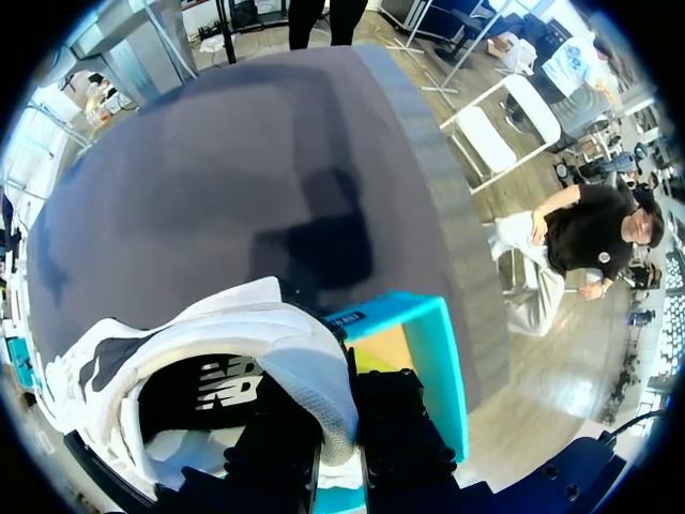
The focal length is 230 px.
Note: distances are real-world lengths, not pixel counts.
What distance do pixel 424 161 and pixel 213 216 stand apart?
0.41 metres

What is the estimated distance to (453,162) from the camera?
41.5 cm

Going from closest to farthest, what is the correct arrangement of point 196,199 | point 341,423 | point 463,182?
point 341,423 < point 196,199 < point 463,182

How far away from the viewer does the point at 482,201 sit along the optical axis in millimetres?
1314

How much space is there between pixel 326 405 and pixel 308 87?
1.761 feet

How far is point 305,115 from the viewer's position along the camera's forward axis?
37.4 cm

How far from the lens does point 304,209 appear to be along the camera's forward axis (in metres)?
0.36

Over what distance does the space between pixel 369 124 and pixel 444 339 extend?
40.3cm

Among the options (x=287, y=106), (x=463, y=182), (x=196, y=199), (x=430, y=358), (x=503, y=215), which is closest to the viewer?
(x=430, y=358)

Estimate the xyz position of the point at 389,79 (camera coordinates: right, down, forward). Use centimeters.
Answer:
(11.9, -45.0, 41.5)

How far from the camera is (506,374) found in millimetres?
393

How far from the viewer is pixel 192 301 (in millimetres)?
317

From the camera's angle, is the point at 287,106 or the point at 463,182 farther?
the point at 463,182

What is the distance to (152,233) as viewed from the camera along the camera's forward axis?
31.2 centimetres

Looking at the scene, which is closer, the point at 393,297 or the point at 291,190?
the point at 393,297

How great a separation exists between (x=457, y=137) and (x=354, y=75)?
4.361 ft

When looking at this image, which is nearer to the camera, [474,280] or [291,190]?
[291,190]

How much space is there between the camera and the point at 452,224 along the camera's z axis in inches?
15.60

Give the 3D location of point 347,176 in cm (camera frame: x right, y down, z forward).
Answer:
(1.1, -14.9, 37.4)

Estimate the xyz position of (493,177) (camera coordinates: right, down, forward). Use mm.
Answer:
(858, -476, 993)

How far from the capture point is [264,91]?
36.7 centimetres

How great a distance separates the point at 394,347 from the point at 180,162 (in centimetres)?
52.8

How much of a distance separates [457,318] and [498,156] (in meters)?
1.00
